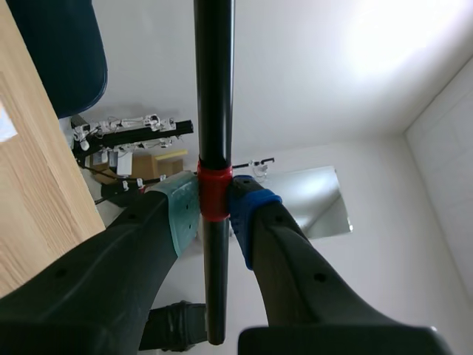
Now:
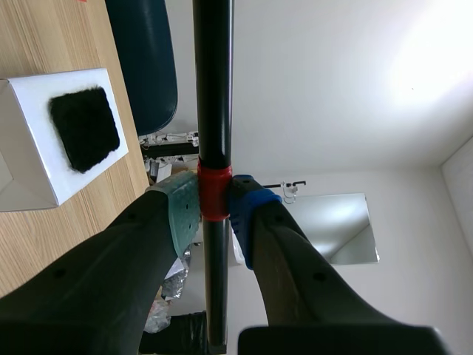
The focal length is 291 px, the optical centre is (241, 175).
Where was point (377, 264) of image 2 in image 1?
[350, 234]
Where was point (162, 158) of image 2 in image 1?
[121, 146]
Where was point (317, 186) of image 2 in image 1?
[287, 162]
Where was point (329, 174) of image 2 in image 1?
[298, 149]
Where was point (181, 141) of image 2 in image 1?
[138, 126]
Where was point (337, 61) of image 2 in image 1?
[297, 27]
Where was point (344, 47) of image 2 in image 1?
[303, 11]
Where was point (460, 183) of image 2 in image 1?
[424, 147]
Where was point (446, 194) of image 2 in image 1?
[411, 160]
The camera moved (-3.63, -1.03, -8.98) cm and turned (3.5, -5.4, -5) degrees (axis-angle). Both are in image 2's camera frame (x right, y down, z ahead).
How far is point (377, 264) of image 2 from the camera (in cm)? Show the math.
Match in image 1: (350, 234)
Lens distortion: small
With the camera's turn undone = (350, 234) rotated by (-3.5, 5.4, 5) degrees = (378, 267)
Shift in y = 267 - 264 = 3 px, too small to triangulate
Depth by eye ~ 238.4 cm
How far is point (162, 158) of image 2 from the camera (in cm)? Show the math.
Match in image 1: (121, 146)
Lens distortion: small
With the camera's turn undone = (121, 146) rotated by (-3.5, 5.4, 5) degrees = (155, 156)
Shift in x = 155 - 162 = -7 px, too small to triangulate
Depth by eye ~ 212.2 cm
